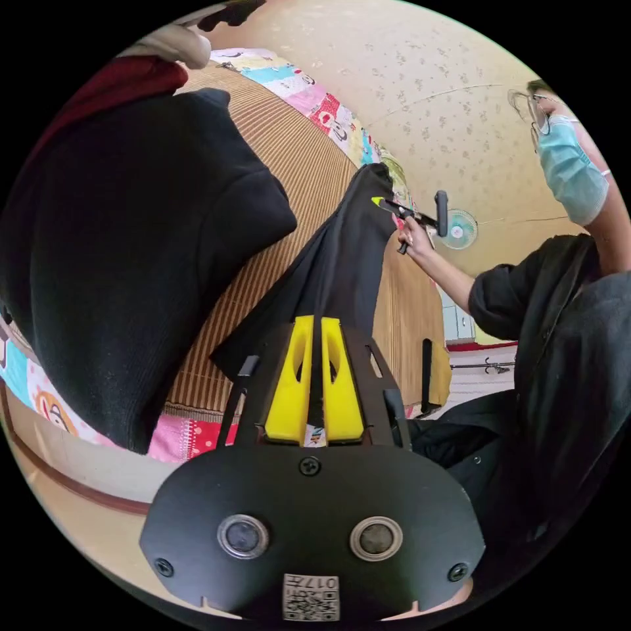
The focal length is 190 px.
Between the surface at (459,341) and the surface at (456,243), the nearer to the camera turns out to be the surface at (456,243).
Of the two, the surface at (426,382) and the surface at (470,328), the farther is the surface at (470,328).
Between the surface at (461,385) and the surface at (429,179), the greater distance from the camera belongs to the surface at (461,385).
The picture puts the surface at (459,384) at a depth of 1.94m.
distance from the surface at (459,341) to the surface at (470,328) is roughly 0.22m
